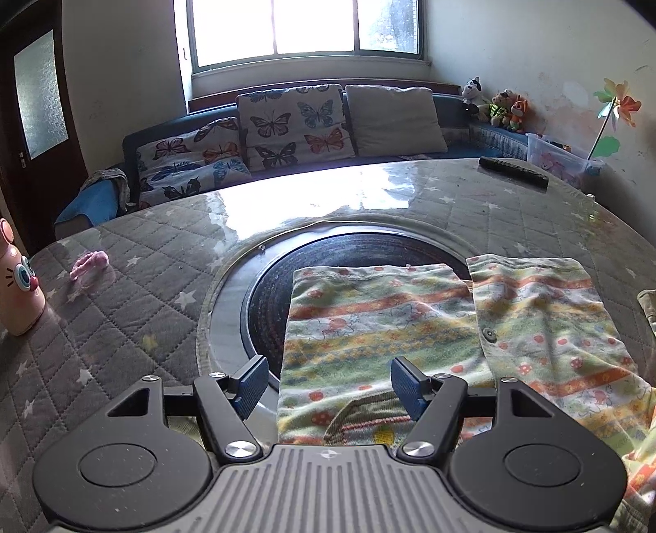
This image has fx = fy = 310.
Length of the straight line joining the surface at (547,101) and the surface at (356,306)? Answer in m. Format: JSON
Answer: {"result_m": 2.01}
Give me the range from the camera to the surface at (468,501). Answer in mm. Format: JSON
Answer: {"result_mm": 41}
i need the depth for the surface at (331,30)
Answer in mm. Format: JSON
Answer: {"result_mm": 1907}
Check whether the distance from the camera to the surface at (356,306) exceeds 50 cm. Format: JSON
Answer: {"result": false}
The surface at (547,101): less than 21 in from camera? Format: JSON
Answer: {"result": false}
